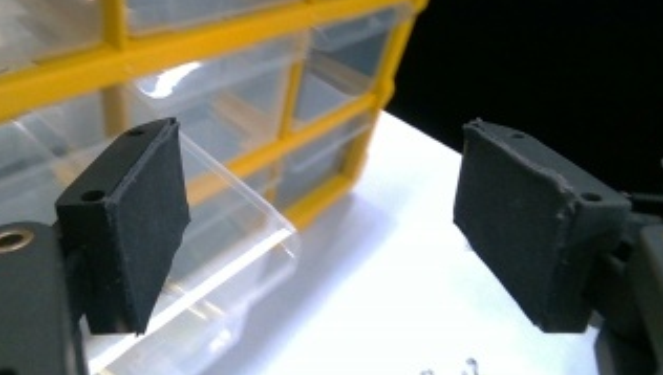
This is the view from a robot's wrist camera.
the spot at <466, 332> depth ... 387mm.
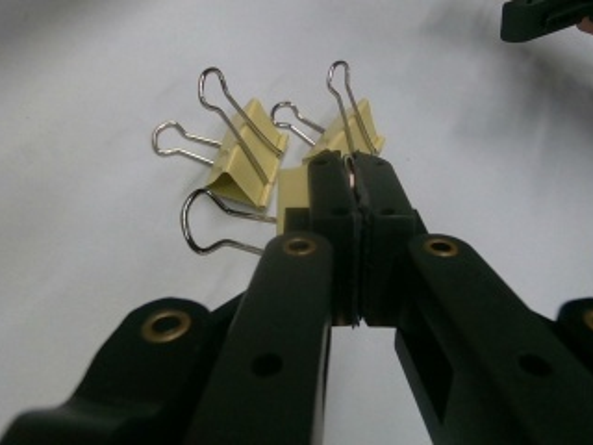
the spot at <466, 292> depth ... 66mm.
